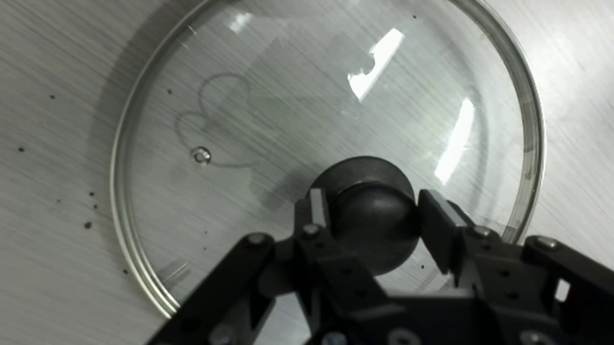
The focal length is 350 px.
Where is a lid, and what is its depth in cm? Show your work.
Pixel: (286, 87)
Edge pixels: (112, 174), (533, 84)
Size in pixels = √((533 − 112)² + (174 − 84)²) = 431 px
True size ≈ 25.6 cm
Distance from the camera = focal length × true size / size in pixels = 350 × 25.6 / 431 = 20.8 cm
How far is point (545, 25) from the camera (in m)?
0.22
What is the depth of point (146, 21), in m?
0.17
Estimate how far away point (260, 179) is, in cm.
20.9
